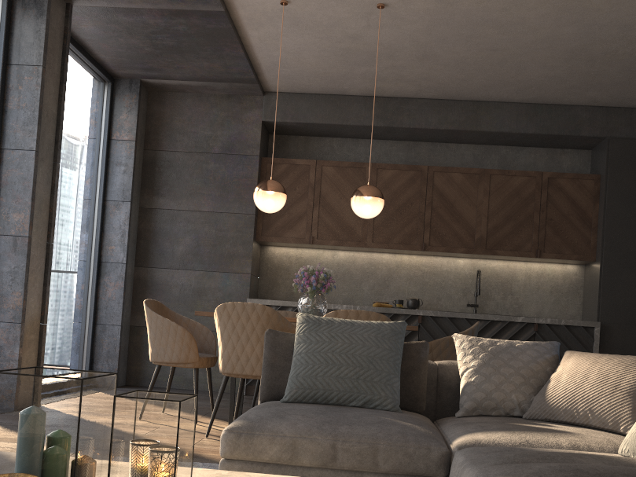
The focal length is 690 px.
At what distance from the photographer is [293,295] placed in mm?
7377

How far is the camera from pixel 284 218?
714cm

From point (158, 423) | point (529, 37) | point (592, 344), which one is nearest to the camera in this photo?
point (158, 423)

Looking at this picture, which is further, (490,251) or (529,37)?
(490,251)

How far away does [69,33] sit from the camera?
539 cm

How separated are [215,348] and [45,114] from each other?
6.81 ft

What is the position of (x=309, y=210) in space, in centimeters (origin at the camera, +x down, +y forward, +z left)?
(-28, 713, 9)

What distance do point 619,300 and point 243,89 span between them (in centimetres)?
419

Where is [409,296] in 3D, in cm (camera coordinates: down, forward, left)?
(61, 728, -96)

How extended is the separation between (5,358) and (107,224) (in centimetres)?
227

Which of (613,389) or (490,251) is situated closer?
(613,389)

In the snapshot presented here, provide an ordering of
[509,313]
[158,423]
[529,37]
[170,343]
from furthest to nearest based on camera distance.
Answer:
[509,313] → [529,37] → [170,343] → [158,423]

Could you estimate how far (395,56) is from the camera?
6.08m

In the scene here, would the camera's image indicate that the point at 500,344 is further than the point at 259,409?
Yes

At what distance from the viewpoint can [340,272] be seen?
7.37 meters

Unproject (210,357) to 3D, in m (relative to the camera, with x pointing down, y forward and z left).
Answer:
(0.84, 4.81, 0.75)

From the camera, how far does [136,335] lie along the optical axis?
274 inches

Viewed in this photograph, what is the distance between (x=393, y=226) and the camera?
7044 millimetres

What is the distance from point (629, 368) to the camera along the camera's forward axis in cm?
283

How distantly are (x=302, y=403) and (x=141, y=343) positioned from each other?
171 inches

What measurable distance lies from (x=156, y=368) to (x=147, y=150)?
3.08 metres

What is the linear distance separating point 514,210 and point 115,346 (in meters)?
4.14

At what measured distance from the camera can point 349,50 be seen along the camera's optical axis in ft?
19.8
